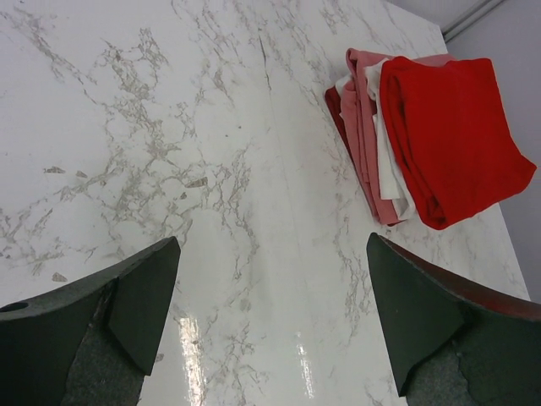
Depth order question: does the white t-shirt located at (388, 161) come after pixel (97, 100) going away from the camera? yes
i need the depth for the dull pinkish-red t-shirt located at (363, 127)
[metres] A rough figure will do. Reply in plain English. The dull pinkish-red t-shirt located at (363, 127) lies at roughly 0.45 m from the camera.
Need depth of the bright red t-shirt located at (452, 127) from the camera. [metres] A rough figure will do. Reply in plain English. The range from the camera to the bright red t-shirt located at (452, 127) is 0.42 m.
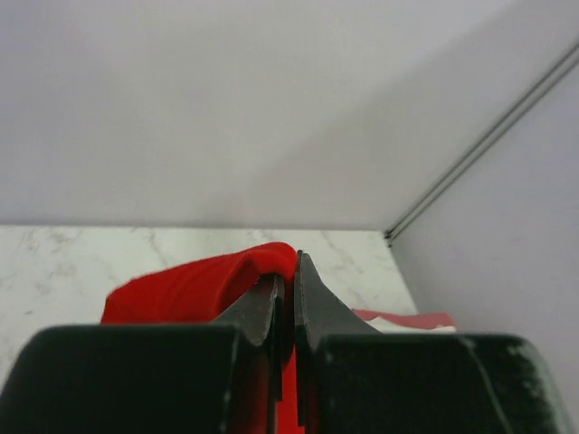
Depth order question: does pixel (564, 243) come after pixel (468, 299) going away from the camera? no
i need the depth for pixel (389, 270)
[metres] A rough figure will do. Reply in plain English. Pixel (389, 270) lies at roughly 0.94 m from the camera.
Need depth of pixel (12, 341) from the camera. [metres] A rough figure will do. Reply in plain English. The range from the camera to pixel (12, 341) is 0.53 m.
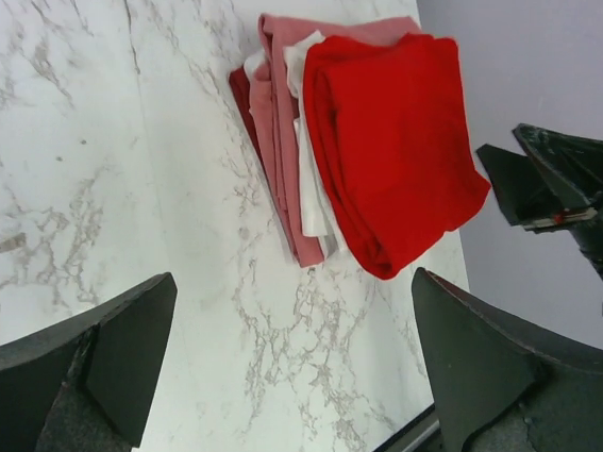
Depth order question: does pixel (118, 48) come after the dull pinkish-red t-shirt located at (274, 134) going away from the camera? no
i need the depth for pixel (501, 425)
[metres] A rough figure will do. Reply in plain English. Pixel (501, 425) lies at roughly 0.09 m from the camera.
Need depth of the white t-shirt located at (311, 193) from the camera. [metres] A rough figure will do. Reply in plain English. The range from the camera to the white t-shirt located at (311, 193) is 0.41 m.
